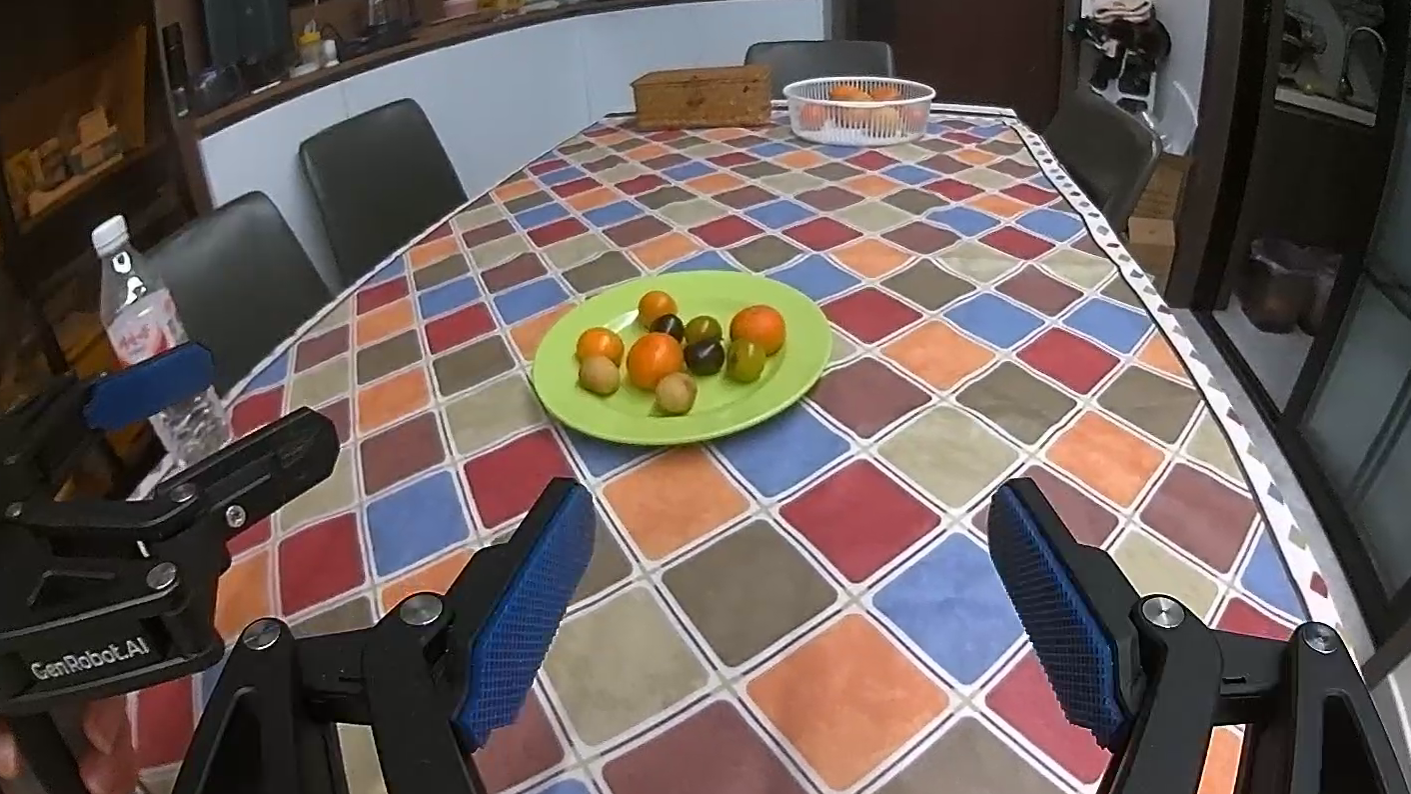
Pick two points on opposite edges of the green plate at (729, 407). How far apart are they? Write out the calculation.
Actual size ≈ 21.9 cm
Edge pixels: (532, 380), (831, 335)
Apparent size = √((831 - 532)² + (380 - 335)²) = 302 px
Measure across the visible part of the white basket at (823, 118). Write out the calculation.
Actual size ≈ 23.3 cm
Edge pixels: (788, 111), (929, 111)
Apparent size = 929 - 788 = 141 px
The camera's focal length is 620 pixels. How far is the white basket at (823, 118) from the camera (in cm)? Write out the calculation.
Distance from the camera = focal length × actual size / apparent size = 620 × 23.3 / 141 = 102.5 cm
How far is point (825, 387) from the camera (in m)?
0.428
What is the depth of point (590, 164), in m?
0.943
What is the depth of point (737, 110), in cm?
108.8
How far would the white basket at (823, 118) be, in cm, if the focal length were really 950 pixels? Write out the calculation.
Distance from the camera = focal length × actual size / apparent size = 950 × 23.3 / 141 = 157.0 cm
